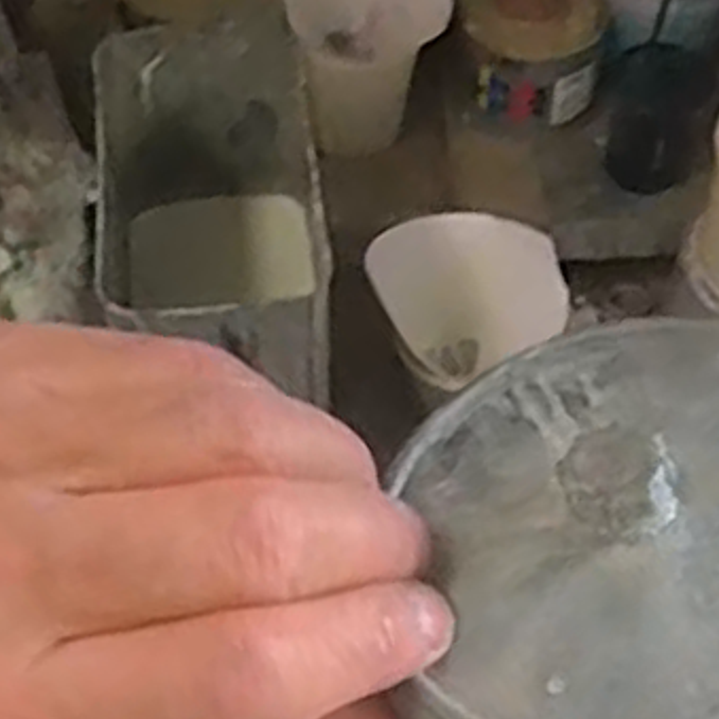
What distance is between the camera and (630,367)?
23.8 centimetres

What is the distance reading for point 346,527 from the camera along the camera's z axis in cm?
19.3

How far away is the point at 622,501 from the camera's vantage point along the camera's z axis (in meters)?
0.200

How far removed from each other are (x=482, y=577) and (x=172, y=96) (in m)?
0.536

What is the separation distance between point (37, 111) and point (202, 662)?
22.97 inches

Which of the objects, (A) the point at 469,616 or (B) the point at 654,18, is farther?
(B) the point at 654,18

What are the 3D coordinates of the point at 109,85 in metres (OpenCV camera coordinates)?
(-0.131, -0.143, 0.688)

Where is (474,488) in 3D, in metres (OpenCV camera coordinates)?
(0.021, 0.024, 0.229)

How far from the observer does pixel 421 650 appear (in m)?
0.197

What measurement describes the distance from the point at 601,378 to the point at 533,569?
0.147 feet

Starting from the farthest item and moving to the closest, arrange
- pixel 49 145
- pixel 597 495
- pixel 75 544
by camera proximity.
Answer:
pixel 49 145, pixel 597 495, pixel 75 544

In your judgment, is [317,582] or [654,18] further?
[654,18]

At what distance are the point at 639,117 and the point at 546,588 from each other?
0.705m

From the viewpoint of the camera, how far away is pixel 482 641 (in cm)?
20.6

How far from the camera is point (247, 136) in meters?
0.727

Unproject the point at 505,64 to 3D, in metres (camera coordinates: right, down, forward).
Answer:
(0.097, -0.194, 0.839)

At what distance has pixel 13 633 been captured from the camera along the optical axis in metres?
0.175

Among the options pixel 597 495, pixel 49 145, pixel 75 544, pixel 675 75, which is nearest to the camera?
pixel 75 544

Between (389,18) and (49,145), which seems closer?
(49,145)

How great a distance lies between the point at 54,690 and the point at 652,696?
8.8 centimetres

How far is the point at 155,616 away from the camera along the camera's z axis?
0.584 feet

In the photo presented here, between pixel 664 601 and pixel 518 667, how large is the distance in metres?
0.026

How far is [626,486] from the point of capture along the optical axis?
0.201 meters
